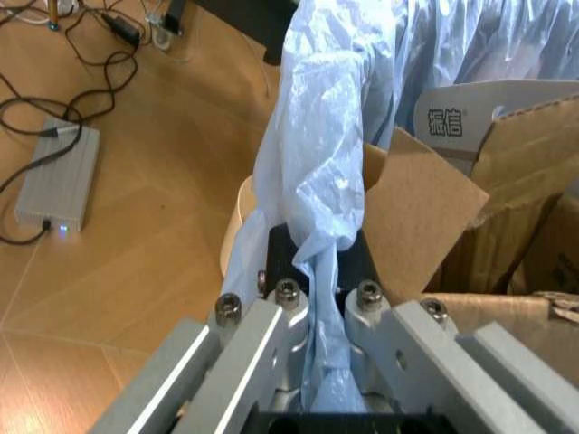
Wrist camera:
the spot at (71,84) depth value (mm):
1005
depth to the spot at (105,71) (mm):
1096
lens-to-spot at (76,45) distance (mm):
1080
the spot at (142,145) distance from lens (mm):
1046
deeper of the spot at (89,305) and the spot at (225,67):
spot at (225,67)
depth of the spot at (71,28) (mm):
1096
